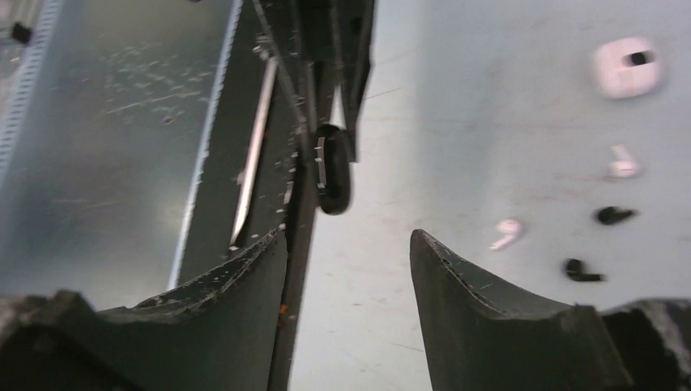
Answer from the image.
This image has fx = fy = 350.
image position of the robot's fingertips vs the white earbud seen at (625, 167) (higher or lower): Lower
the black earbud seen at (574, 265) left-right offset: Right: 0.191 m
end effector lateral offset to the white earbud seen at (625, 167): Right: 0.235 m
